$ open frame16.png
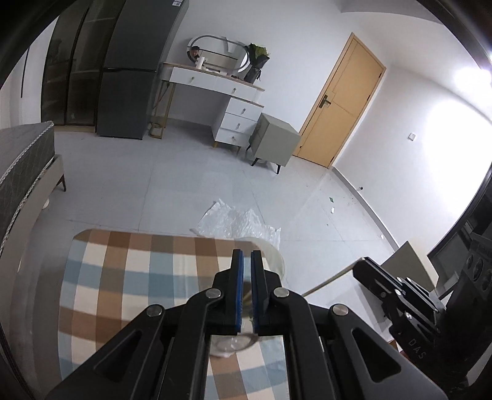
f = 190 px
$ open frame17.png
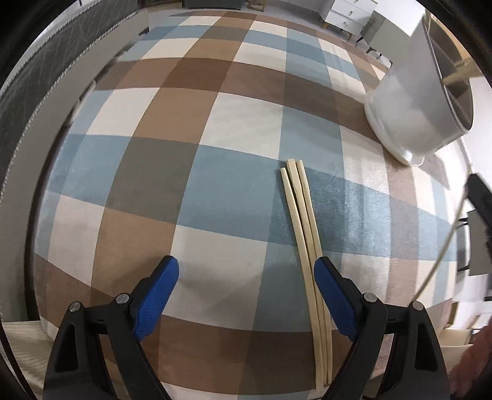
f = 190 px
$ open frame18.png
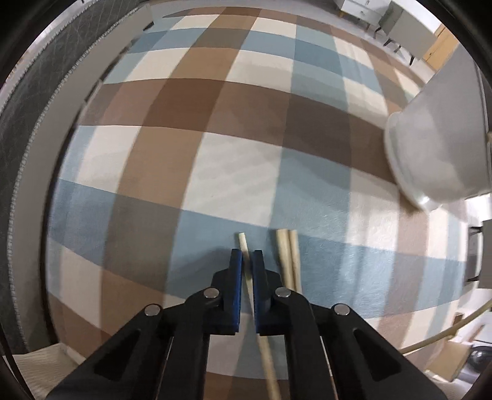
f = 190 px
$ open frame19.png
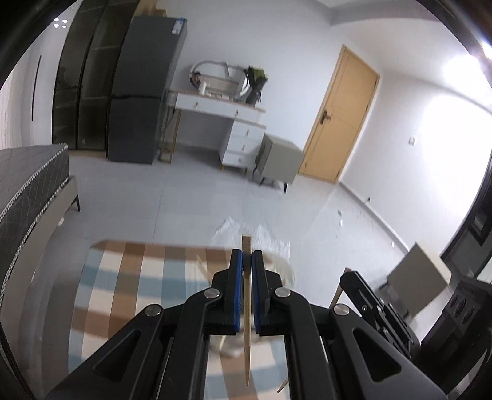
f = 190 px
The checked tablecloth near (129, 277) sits 400 millimetres from the camera.
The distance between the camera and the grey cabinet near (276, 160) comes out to 1754 millimetres.
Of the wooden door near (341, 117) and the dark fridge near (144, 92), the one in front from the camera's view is the dark fridge.
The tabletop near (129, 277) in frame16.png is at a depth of 370 millimetres.
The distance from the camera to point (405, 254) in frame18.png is 127 millimetres.
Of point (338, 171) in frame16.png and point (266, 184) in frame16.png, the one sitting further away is point (338, 171) in frame16.png.
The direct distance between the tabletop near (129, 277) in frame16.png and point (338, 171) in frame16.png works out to 3207 millimetres.
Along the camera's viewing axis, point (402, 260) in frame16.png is 933 millimetres out.
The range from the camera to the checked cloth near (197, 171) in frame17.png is 132 millimetres.
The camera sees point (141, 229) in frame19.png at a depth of 977 millimetres.
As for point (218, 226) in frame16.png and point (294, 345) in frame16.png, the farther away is point (218, 226) in frame16.png.
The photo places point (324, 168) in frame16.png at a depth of 2922 millimetres.
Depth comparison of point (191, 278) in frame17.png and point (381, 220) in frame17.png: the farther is point (381, 220) in frame17.png.
